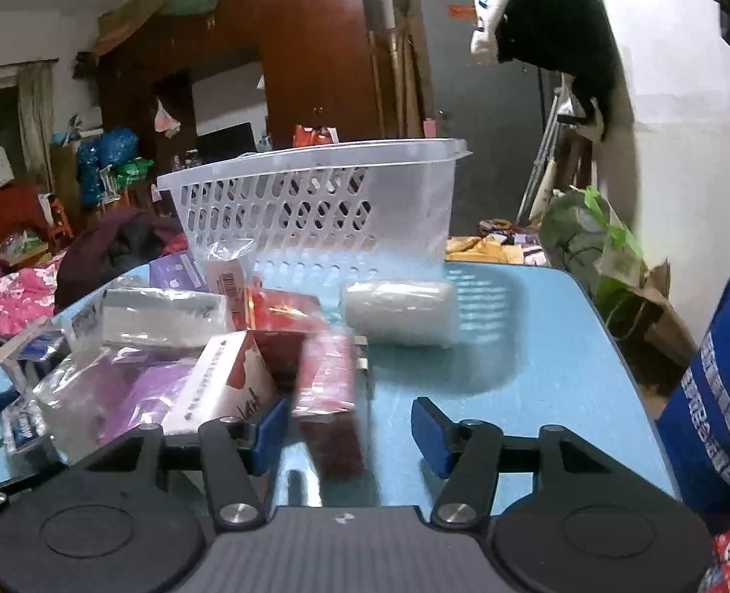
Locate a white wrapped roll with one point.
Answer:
(399, 307)

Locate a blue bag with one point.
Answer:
(708, 417)

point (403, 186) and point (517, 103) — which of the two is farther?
point (517, 103)

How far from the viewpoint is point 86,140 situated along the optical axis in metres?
2.473

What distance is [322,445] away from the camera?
4.87 inches

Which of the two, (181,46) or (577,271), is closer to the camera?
(577,271)

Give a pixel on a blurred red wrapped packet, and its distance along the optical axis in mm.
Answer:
[327, 382], 132 mm

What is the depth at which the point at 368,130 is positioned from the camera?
218.6cm

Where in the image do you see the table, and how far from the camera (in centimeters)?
(528, 362), 21.9 centimeters

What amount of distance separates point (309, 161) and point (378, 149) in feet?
0.163

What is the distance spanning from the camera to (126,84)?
2.418 meters

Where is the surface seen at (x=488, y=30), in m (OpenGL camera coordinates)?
(0.366, 0.780, -0.835)

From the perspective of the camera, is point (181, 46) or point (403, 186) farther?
point (181, 46)

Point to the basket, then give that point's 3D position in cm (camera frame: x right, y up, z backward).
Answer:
(315, 203), at (-3.6, 6.9, -26.7)

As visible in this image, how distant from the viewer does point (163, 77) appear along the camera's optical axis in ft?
7.669

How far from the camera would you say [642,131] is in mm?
734

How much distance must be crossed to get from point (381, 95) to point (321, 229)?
7.388 feet

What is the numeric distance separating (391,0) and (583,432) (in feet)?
10.007

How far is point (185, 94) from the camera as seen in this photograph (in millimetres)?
2768

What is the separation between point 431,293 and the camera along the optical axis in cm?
22.1

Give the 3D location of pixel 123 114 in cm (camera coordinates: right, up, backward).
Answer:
(-216.2, 169.6, -255.9)

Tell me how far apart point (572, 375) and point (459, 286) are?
14.9 cm
